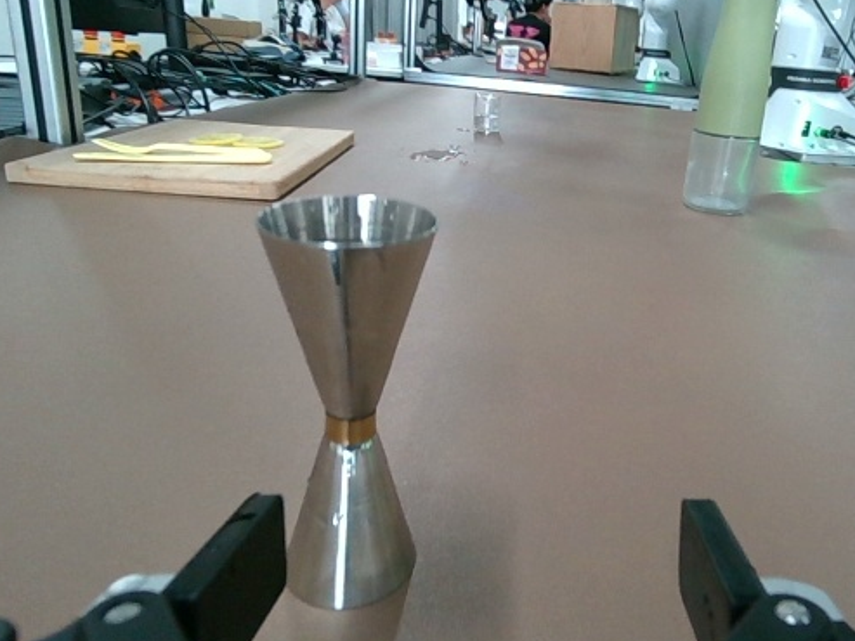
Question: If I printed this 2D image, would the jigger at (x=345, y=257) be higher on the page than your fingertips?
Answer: yes

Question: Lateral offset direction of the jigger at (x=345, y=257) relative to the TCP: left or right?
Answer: left

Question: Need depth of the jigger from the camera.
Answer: 16 cm

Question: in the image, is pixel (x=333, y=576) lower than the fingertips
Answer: yes

